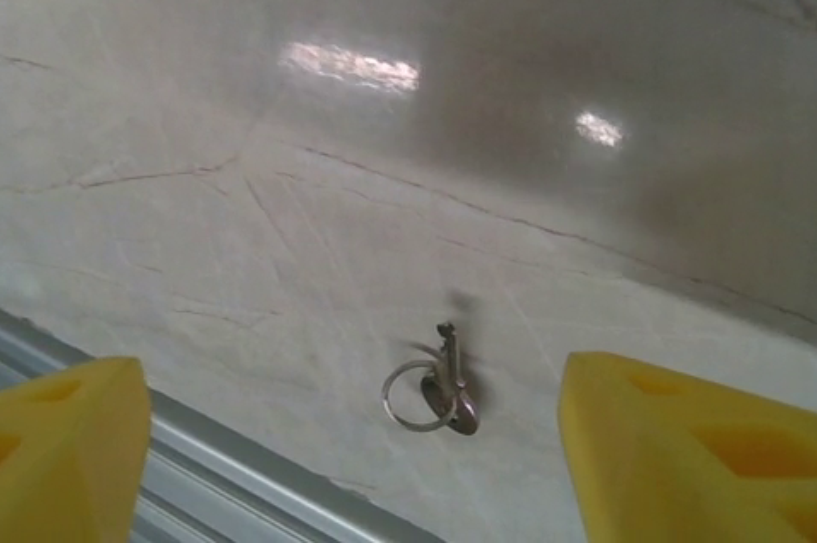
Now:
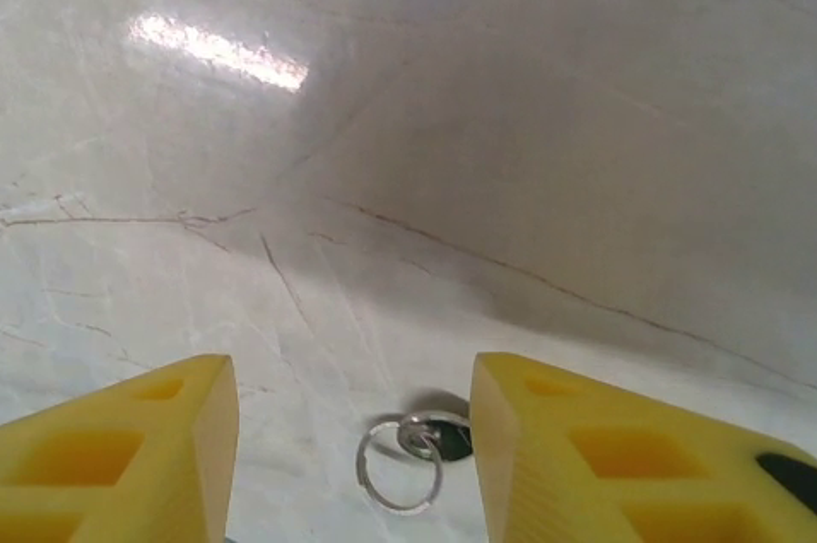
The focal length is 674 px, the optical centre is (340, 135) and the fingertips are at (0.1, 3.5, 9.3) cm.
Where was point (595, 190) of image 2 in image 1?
[470, 112]
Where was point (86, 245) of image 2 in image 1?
[135, 199]
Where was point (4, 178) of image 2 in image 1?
[76, 151]
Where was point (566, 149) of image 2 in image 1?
[439, 79]
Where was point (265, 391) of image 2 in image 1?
[275, 314]
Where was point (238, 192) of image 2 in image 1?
[224, 144]
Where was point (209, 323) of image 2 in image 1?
[225, 257]
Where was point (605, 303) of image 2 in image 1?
[504, 212]
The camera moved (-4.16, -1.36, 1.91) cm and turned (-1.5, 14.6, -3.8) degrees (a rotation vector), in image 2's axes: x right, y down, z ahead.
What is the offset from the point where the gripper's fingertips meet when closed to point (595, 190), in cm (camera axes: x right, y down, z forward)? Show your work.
In image 1: (470, 112)
Lens distortion: small
Corrected for the turn = (470, 112) rotated by (1.5, -14.6, 3.8) degrees = (299, 98)
Shift in x = 299 - 595 = -296 px
Pixels from centre = 299 - 340 = -41 px
Depth = (focal length * move right - pixels from centre * move ahead) / shift = (674 * (-4.16) - (-41) * 1.91) / (-296) = (-2803.84 - (-78.31)) / (-296) = -2725.53 / (-296) = 9.2 cm
Right of the camera = (x - centre x) * depth / focal length = (595 - 340) * 9.2 / 674 = 3.5 cm
Down from the camera = (y - centre y) * depth / focal length = (190 - 135) * 9.2 / 674 = 0.8 cm
From the fingertips = (right, down, depth) - fingertips = (3.5, 0.8, 9.2) - (0.1, 3.5, 9.3) = (3.4, -2.7, -0.1) cm
If I closed now, would that point be between the fingertips? no
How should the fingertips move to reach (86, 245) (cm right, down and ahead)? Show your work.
In image 1: (135, 199)
Lens distortion: small
Corrected for the turn = (135, 199) rotated by (1.5, -14.6, 3.8) degrees = (-76, 166)
Shift in x = -76 - 86 = -162 px
Pixels from centre = -76 - 340 = -416 px
Depth = (focal length * move right - pixels from centre * move ahead) / shift = (674 * (-4.16) - (-416) * 1.91) / (-162) = (-2803.84 - (-794.56)) / (-162) = -2009.28 / (-162) = 12.4 cm
Right of the camera = (x - centre x) * depth / focal length = (86 - 340) * 12.4 / 674 = -4.7 cm
Down from the camera = (y - centre y) * depth / focal length = (245 - 135) * 12.4 / 674 = 2.0 cm
From the fingertips = (right, down, depth) - fingertips = (-4.7, 2.0, 12.4) - (0.1, 3.5, 9.3) = (-4.8, -1.5, 3.1) cm
If I closed now, would that point be between the fingertips? no
